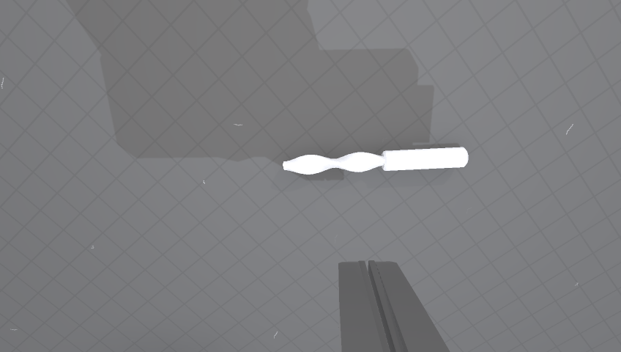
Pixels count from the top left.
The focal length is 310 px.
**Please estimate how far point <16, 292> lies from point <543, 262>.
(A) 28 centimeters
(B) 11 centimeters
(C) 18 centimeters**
A

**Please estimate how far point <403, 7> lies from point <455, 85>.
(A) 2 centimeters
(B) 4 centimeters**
B

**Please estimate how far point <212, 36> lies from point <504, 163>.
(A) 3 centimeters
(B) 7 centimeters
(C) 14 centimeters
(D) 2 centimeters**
C

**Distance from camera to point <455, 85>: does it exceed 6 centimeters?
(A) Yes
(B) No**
A

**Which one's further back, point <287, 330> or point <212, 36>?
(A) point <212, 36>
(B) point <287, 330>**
B

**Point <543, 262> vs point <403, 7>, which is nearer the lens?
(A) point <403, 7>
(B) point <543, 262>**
A

